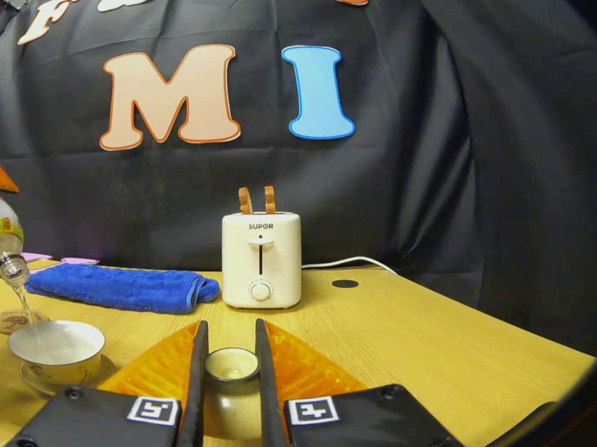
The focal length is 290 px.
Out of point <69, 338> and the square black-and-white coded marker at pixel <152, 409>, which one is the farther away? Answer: point <69, 338>
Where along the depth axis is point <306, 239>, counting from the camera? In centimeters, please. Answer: 70
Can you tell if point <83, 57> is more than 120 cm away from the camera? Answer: No.
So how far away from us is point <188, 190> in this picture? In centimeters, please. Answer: 67
